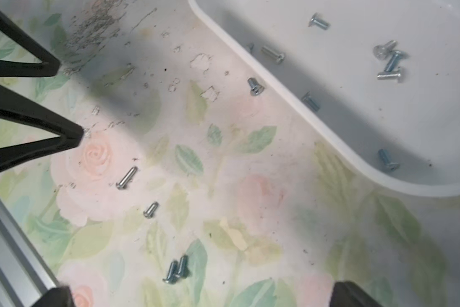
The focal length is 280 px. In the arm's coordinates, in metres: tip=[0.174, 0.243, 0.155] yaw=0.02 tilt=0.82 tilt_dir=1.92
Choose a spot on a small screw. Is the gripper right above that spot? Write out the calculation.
Small screw: at (317, 21)
Going straight down, the gripper lands at: (253, 255)
Offset right in the picture ≈ 0.069 m
Offset up in the picture ≈ 0.188 m
Picture right, in the arm's axes = (cos(yaw), sin(yaw)) = (cos(0.02), sin(0.02)) = (1.000, 0.020)
Picture up, in the arm's axes = (-sin(yaw), cos(yaw)) = (-0.020, 1.000)
Move = offset right × picture right + offset up × picture up = 0.069 × (1.000, 0.020) + 0.188 × (-0.020, 1.000) = (0.065, 0.189) m
Goal = tip + move = (0.174, 0.243) + (0.065, 0.189) = (0.239, 0.432) m
Length of the move = √(0.065² + 0.189²) = 0.200 m
Lined up (within 0.02 m)? 0.200 ≥ 0.02, so no
